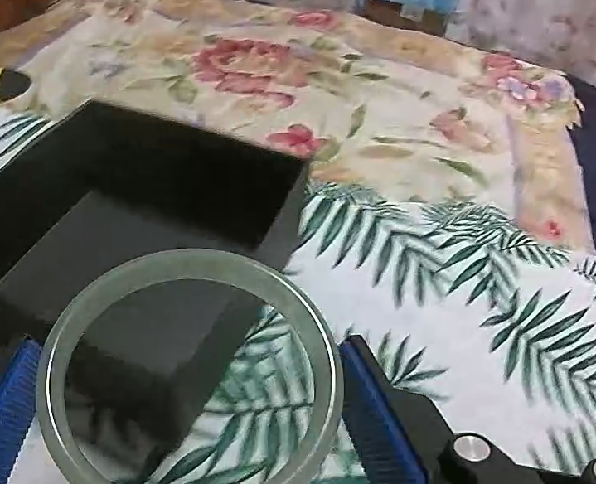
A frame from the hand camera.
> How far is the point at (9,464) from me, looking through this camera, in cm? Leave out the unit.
8.2
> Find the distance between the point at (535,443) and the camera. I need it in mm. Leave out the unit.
208
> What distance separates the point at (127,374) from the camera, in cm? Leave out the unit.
15.8
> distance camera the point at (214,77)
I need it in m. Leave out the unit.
0.997
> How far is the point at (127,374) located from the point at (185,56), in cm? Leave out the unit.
102.3
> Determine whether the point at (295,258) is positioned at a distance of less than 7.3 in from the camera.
No
